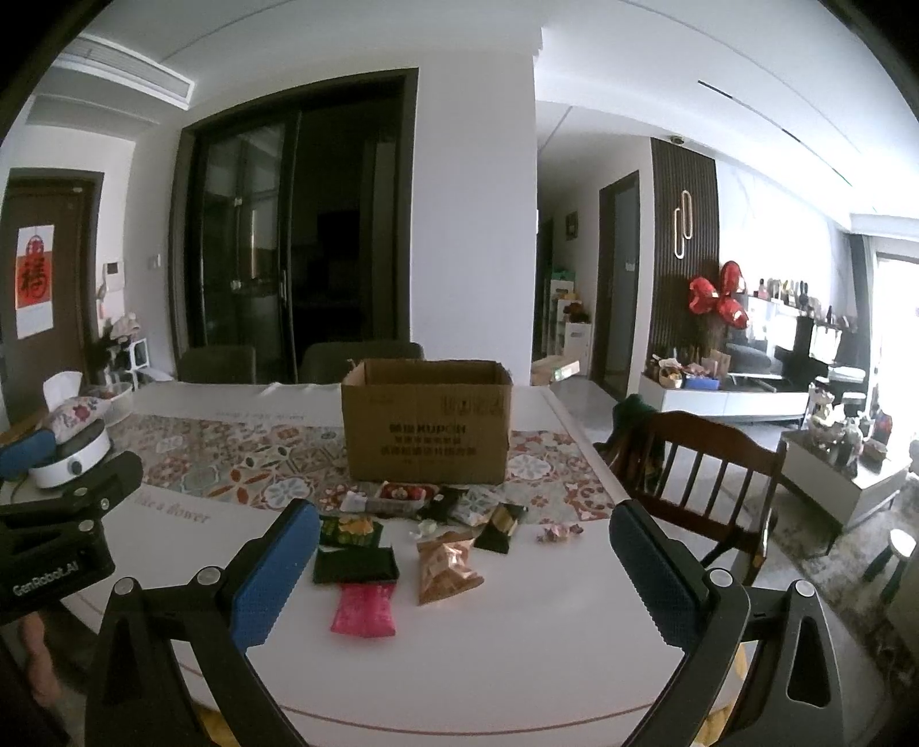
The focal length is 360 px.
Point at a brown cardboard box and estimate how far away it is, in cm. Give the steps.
Pixel: (419, 421)
Opposite edges: (343, 420), (509, 422)
Apparent size = √((509 - 343)² + (422 - 420)²) = 166 px
Physical size ≈ 22.5 cm
Depth = focal length · physical size / apparent size = 360 · 22.5 / 166 = 48.8 cm
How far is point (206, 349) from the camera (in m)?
0.98
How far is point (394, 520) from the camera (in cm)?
42.1
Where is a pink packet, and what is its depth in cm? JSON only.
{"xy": [362, 613], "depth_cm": 25.9}
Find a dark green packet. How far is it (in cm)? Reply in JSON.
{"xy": [495, 535], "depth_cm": 38.2}
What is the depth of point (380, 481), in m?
0.50
